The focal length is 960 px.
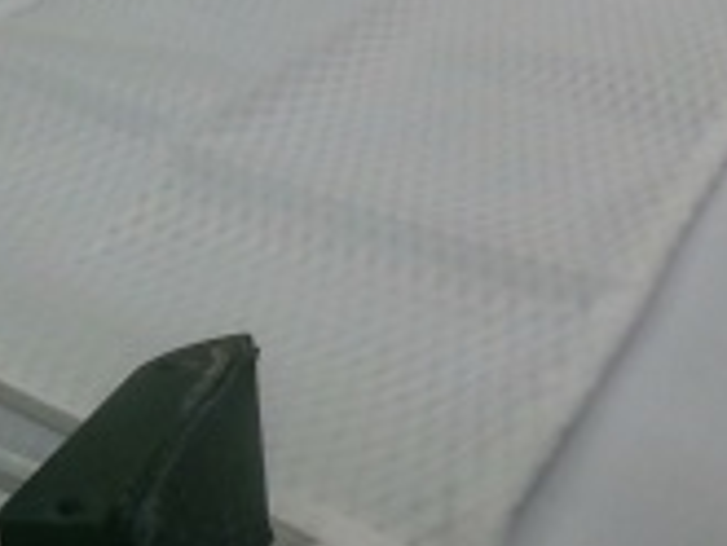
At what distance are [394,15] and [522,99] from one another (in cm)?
8.0

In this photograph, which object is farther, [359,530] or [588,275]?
[588,275]

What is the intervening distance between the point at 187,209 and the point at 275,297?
5.2cm

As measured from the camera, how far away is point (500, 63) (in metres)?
0.339

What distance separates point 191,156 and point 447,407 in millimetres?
137

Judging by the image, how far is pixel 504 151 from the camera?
29.6 cm

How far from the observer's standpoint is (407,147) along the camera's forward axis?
304mm

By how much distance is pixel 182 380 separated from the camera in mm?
96

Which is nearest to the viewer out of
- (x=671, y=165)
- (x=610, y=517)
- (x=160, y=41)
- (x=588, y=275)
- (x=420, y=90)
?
(x=610, y=517)

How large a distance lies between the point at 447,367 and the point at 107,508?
0.159 meters

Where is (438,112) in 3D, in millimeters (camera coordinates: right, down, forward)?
(26, -52, 319)

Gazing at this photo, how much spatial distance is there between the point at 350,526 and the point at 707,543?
73 mm

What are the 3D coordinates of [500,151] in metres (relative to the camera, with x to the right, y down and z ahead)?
(0.043, -0.037, 0.296)

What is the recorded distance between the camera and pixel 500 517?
0.192 metres

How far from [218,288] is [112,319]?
0.027m

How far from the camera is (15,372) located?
0.793ft

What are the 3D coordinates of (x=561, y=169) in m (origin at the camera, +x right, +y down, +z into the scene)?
(0.060, -0.031, 0.285)

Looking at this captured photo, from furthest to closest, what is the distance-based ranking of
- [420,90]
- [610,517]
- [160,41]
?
[160,41] > [420,90] > [610,517]

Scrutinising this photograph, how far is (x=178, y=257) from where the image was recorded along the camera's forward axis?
0.901 feet

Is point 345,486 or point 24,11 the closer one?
point 345,486

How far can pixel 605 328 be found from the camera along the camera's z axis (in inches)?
9.11

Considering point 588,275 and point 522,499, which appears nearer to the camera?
point 522,499

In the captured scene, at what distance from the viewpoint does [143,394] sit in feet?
0.306
